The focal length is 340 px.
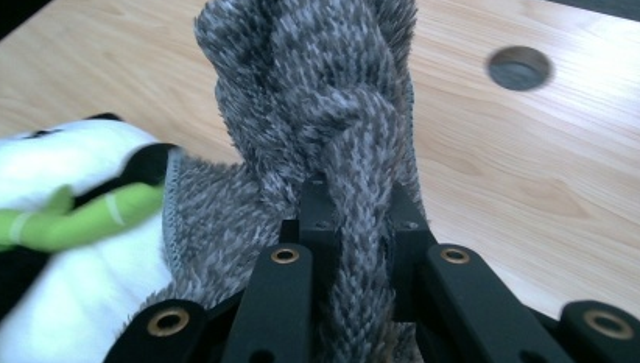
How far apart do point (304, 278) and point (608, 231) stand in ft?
0.766

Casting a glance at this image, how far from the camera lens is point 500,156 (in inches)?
9.57

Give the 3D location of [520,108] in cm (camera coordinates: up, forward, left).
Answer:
(5.6, 25.8, -15.4)

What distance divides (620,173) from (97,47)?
508 millimetres

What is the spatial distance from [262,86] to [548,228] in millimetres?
208

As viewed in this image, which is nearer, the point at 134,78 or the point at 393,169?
the point at 393,169

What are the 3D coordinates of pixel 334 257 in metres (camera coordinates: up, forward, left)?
(-0.018, 0.080, -0.003)

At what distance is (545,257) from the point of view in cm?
20.9

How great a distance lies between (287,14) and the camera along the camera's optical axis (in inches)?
3.57

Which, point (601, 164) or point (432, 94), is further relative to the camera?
point (432, 94)

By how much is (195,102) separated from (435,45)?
0.226 metres

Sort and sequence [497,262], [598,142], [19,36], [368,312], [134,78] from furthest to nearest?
[19,36] → [134,78] → [598,142] → [497,262] → [368,312]

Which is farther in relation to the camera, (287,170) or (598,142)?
(598,142)

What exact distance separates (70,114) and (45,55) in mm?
119

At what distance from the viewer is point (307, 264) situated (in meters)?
0.070

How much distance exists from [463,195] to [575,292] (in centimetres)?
8.4

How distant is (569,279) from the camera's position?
0.201 meters

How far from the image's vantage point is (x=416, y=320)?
79 mm

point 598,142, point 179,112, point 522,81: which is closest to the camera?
point 598,142

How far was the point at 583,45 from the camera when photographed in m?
0.273

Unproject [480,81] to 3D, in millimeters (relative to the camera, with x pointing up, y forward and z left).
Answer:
(81, 275, -131)

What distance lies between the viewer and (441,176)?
9.61 inches

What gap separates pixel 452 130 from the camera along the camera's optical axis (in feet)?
0.851
